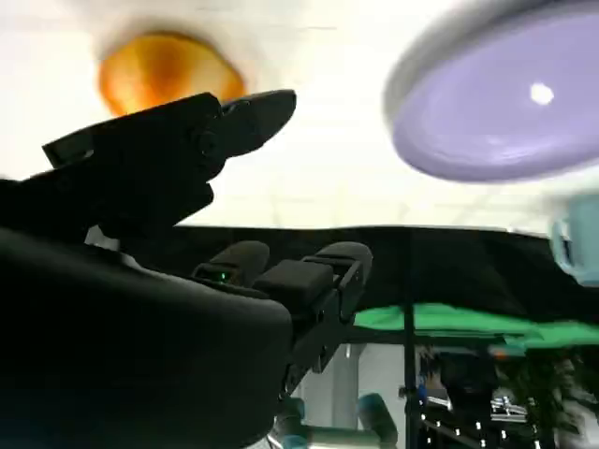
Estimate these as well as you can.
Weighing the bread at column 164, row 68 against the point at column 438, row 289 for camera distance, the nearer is the bread at column 164, row 68.
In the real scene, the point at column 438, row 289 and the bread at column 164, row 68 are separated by 77.2 cm, point to point.
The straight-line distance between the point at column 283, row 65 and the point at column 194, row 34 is 5.9 cm.
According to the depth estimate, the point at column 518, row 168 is 35.0 cm from the camera.
